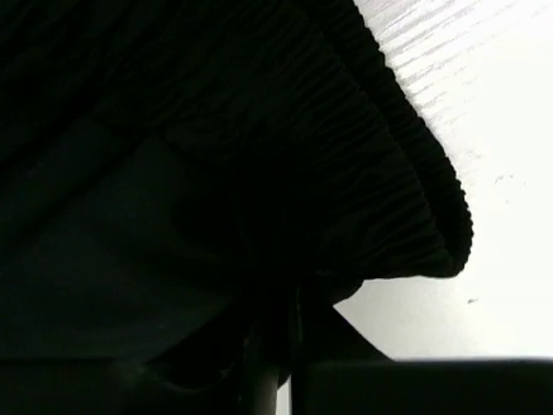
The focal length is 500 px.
(1) At what distance from the camera does pixel (x=38, y=233) appear in inches? Roughly is fine. Leave out the unit.
Solution: 6
(2) Determine whether pixel (x=44, y=157) is located at a distance greater than 8 in from the camera.
Solution: No
(3) Give me the depth of pixel (x=508, y=137). I need it in inches. Roughly is fine. Leave out the unit.
Solution: 5
(4) depth of pixel (x=332, y=267)
I need it in inches. Roughly is fine. Leave out the unit.
Solution: 5
(5) Find the distance between pixel (x=458, y=234) and the camera. I need it in inches. Roughly is fine. Leave out the unit.
Solution: 5
(6) How far away does pixel (x=206, y=151) sit from the point where this was shot in inches? Roughly is fine. Leave out the unit.
Solution: 5
